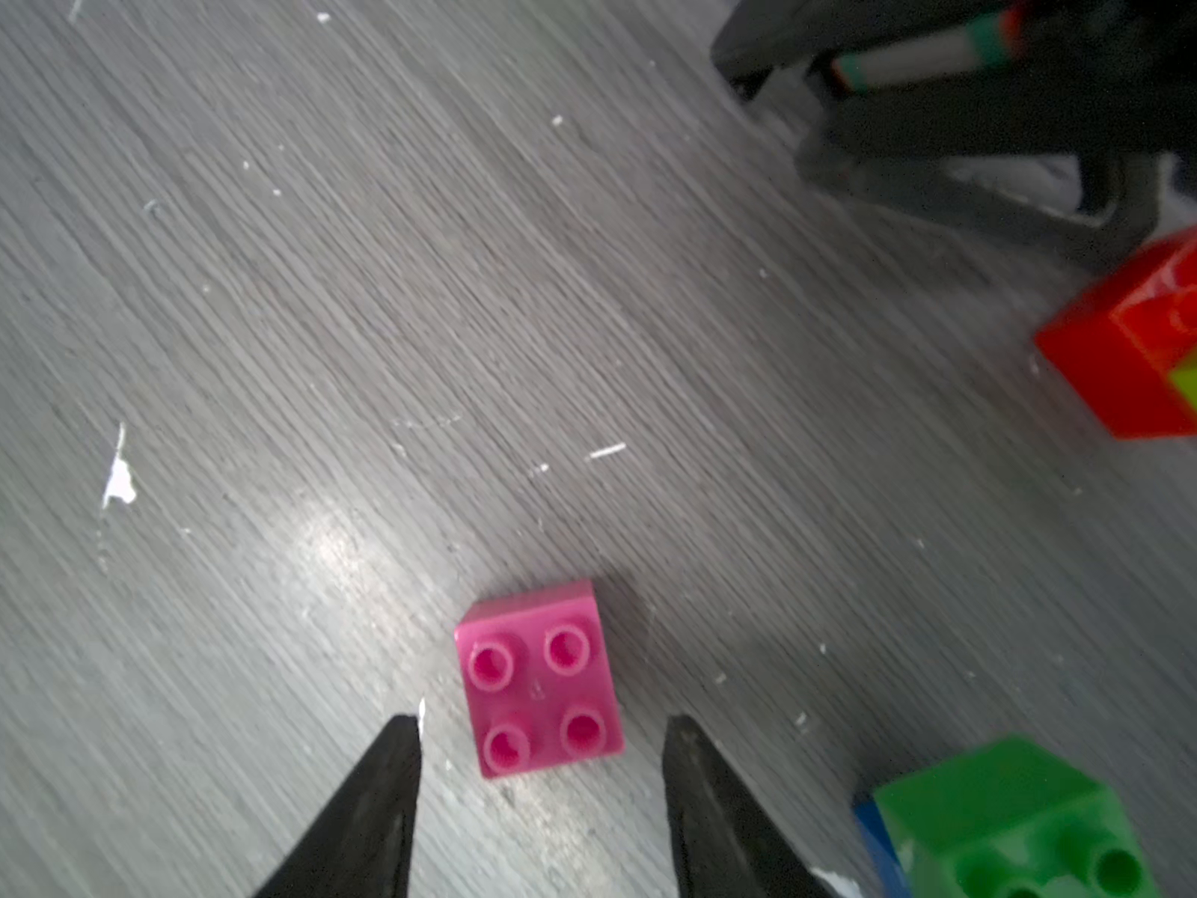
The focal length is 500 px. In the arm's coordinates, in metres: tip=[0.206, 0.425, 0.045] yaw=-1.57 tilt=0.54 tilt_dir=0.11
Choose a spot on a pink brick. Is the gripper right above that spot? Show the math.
Pink brick: at (537, 676)
Where the gripper would land: (563, 720)
Gap right in the image ≈ -0.006 m
Gap up in the image ≈ 0.008 m
Image right, in the arm's axes = (cos(yaw), sin(yaw)) = (cos(-1.57), sin(-1.57)) = (0.001, -1.000)
Image up, in the arm's axes = (-sin(yaw), cos(yaw)) = (1.000, 0.001)
Move = gap right × image right + gap up × image up = -0.006 × (0.001, -1.000) + 0.008 × (1.000, 0.001) = (0.008, 0.006) m
New position = tip + move = (0.206, 0.425) + (0.008, 0.006) = (0.214, 0.431) m
Length of the move = √(0.008² + 0.006²) = 0.010 m
Lined up (within 0.02 m)? 0.010 < 0.02, so yes
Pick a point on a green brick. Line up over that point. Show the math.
Green brick: at (1005, 816)
Where the gripper would land: (563, 720)
Gap right in the image ≈ 0.076 m
Gap up in the image ≈ -0.007 m
Image right, in the arm's axes = (cos(yaw), sin(yaw)) = (cos(-1.57), sin(-1.57)) = (0.001, -1.000)
Image up, in the arm's axes = (-sin(yaw), cos(yaw)) = (1.000, 0.001)
Move = gap right × image right + gap up × image up = 0.076 × (0.001, -1.000) + (-0.007) × (1.000, 0.001) = (-0.007, -0.076) m
New position = tip + move = (0.206, 0.425) + (-0.007, -0.076) = (0.199, 0.349) m
Length of the move = √((-0.007)² + (-0.076)²) = 0.076 m
Lined up already (within 0.02 m)? 0.076 ≥ 0.02, so no
